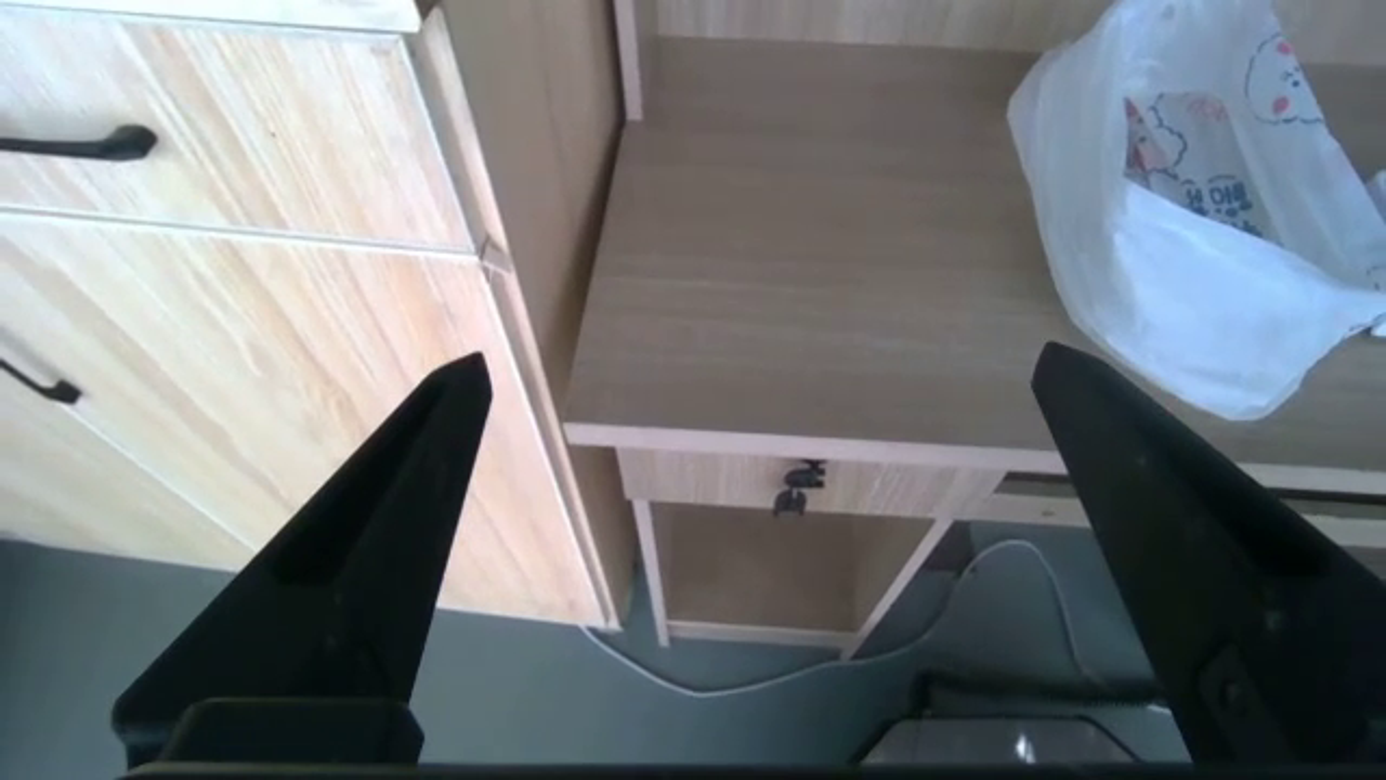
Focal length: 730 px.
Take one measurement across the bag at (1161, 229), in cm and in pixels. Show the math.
True size ≈ 21.6 cm
Edges: (1061, 298), (1324, 119)
Size in pixels = √((1324 - 1061)² + (298 - 119)²) = 318 px
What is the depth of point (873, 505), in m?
0.570
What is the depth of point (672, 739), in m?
1.002
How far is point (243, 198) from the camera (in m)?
0.389
